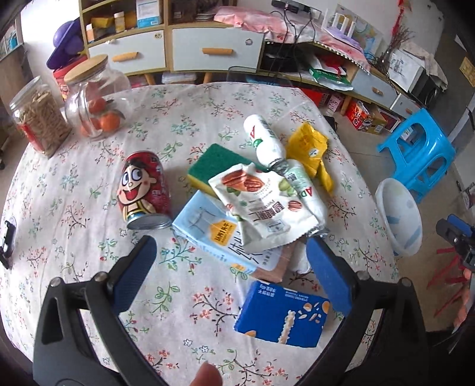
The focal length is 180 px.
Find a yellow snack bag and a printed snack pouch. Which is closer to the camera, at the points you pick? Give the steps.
Yellow snack bag: at (307, 145), depth ≈ 28.3 cm
Printed snack pouch: at (271, 213), depth ≈ 18.2 cm
Depths: 18.2 < 28.3
Closer to the camera: printed snack pouch
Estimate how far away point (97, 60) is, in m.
0.179
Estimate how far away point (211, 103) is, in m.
0.329
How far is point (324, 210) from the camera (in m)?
0.171
